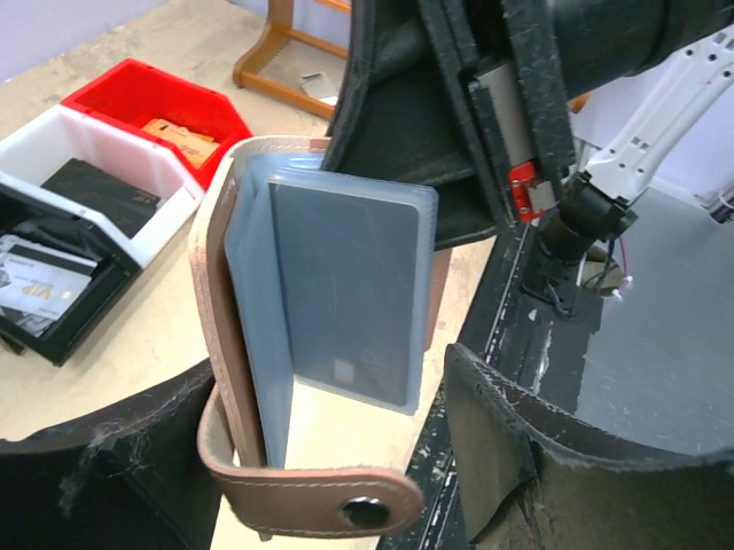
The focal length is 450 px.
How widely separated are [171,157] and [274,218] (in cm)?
41.3

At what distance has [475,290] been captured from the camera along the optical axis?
573mm

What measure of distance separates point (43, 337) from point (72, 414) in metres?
0.07

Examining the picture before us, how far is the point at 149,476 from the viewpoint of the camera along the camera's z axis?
0.07m

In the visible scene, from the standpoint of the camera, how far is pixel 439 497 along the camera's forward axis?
42.0cm

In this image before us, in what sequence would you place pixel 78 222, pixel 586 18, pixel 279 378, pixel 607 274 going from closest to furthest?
pixel 586 18 → pixel 279 378 → pixel 78 222 → pixel 607 274

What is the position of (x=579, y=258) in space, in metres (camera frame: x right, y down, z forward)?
(0.283, -0.028, 0.606)

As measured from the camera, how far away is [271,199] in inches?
5.61

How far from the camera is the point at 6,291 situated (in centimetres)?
42.3

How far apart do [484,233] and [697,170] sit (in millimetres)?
815

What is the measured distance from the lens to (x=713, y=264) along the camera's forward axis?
697 millimetres

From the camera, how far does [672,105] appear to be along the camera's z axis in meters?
0.44

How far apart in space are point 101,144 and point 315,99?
32.1 cm

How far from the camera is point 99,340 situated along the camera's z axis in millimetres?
437

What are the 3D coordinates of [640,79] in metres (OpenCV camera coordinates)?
(0.421, -0.314, 0.693)

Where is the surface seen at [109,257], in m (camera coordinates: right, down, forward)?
(-0.264, -0.022, 0.443)

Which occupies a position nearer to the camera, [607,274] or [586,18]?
[586,18]

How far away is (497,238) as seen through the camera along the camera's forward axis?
0.63m

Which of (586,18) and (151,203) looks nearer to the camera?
(586,18)

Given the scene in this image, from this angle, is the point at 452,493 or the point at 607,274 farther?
the point at 607,274

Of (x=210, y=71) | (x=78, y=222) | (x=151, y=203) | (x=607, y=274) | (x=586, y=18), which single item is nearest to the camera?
(x=586, y=18)

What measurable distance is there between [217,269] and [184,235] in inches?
18.67

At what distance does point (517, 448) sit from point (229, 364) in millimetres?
63
